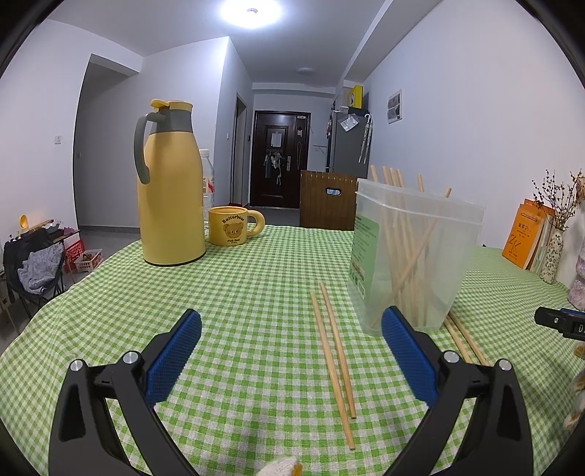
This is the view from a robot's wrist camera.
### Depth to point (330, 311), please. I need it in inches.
Looks like 11.6 in.

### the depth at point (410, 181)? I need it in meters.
Roughly 1.740 m from the viewpoint.

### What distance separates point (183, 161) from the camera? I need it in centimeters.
34.9 cm.

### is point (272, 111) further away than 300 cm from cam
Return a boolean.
True

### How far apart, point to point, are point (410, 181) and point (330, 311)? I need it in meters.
1.893 m

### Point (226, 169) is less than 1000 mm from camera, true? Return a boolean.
False

